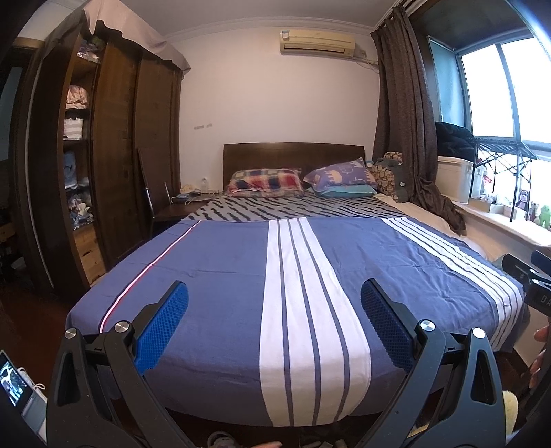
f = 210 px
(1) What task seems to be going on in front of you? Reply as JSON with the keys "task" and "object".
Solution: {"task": "making the bed by spreading or straightening a cover", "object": "blue and white striped bed cover"}
(2) How far away does the surface at 135,285 sit from the point where this was shot? In feet, please.
Solution: approx. 1.6 ft
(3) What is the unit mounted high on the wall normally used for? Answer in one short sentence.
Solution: It is an air conditioner, used to cool or heat the room.
(4) Depth difference? the bedside table seen at 189,198 vs. the dark wardrobe seen at 114,155. In feet, please.
Solution: approx. 2.5 ft
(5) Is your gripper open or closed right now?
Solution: Open
(6) What's the camera depth reading for the surface at 395,368? In feet, please.
Solution: approx. 0.9 ft
